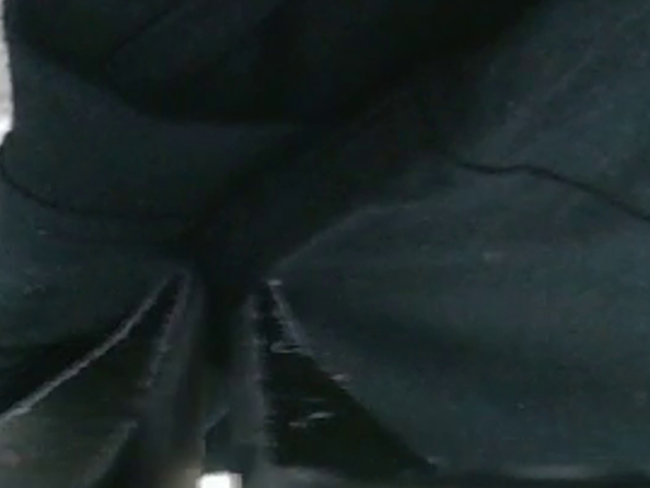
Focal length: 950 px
Question: Give the depth of the point at <486, 83> relative to the camera.
Answer: Approximately 12.2 cm.

Question: Let me check the distance from the point at <134, 223> to the point at <54, 334>.
Answer: Somewhere around 3.1 cm.

Question: Camera-to-point at <378, 303> range?
Answer: The depth is 16.3 cm.

